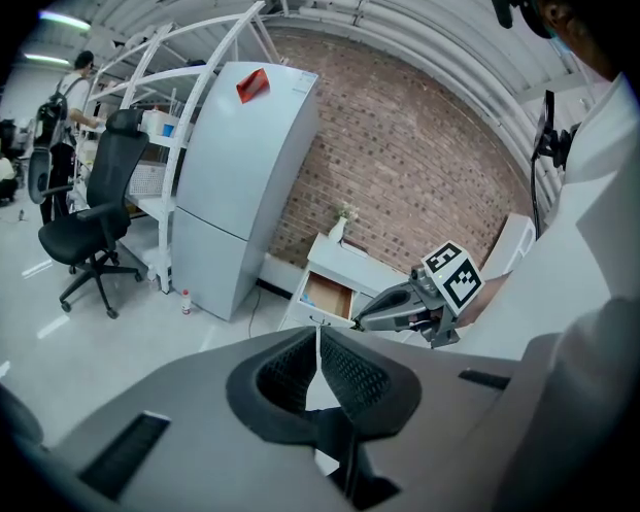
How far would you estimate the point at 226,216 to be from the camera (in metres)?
0.762

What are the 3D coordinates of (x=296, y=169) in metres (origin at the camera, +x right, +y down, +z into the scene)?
(-0.182, -0.665, 1.097)

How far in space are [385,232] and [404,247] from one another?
26.5 cm

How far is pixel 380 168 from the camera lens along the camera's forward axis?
3.992ft

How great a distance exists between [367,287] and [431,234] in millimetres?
1073

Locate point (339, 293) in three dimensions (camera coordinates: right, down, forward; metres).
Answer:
(0.135, 0.258, 1.068)

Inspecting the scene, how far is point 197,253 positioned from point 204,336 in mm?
576

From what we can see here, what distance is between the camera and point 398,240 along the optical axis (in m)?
1.438

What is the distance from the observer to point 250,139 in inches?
24.10

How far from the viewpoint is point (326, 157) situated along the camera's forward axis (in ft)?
3.985

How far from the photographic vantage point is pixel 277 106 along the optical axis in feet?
1.801

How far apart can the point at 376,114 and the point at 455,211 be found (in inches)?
48.07

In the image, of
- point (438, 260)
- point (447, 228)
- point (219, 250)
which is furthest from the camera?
point (447, 228)

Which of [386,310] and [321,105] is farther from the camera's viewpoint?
[321,105]

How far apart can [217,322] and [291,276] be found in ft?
2.641

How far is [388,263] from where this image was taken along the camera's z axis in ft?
5.007

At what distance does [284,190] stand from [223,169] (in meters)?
0.474

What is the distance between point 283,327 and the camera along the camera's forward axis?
1.076 metres

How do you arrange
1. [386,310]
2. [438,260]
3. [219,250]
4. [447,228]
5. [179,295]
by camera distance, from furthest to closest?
[447,228], [179,295], [219,250], [386,310], [438,260]

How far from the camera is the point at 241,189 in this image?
2.316 feet

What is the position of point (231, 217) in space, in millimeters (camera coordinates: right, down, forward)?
(-478, -203, 763)

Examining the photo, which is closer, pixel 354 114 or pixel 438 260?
pixel 438 260

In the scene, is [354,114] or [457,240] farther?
[457,240]
